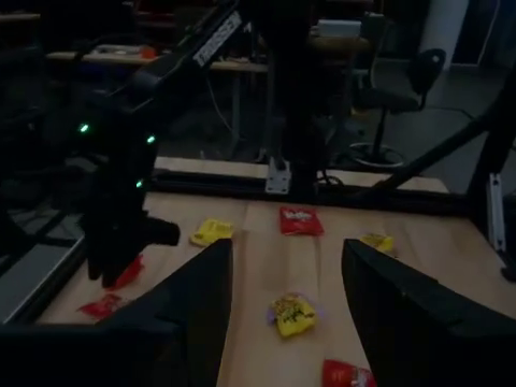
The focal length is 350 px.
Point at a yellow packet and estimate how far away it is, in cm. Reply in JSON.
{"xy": [215, 230], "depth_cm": 65.4}
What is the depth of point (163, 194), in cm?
78.2
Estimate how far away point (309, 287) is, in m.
0.549
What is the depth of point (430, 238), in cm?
67.7
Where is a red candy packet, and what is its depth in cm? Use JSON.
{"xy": [110, 300], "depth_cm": 48.0}
